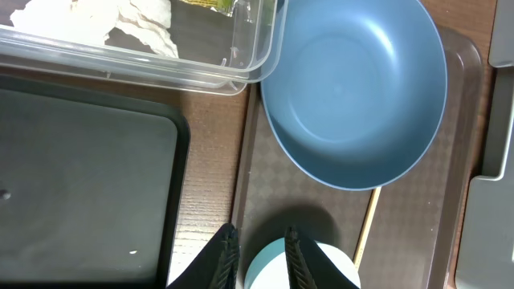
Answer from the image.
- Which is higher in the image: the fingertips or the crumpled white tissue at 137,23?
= the crumpled white tissue at 137,23
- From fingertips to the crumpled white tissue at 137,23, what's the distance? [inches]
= 7.5
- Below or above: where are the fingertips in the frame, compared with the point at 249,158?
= below
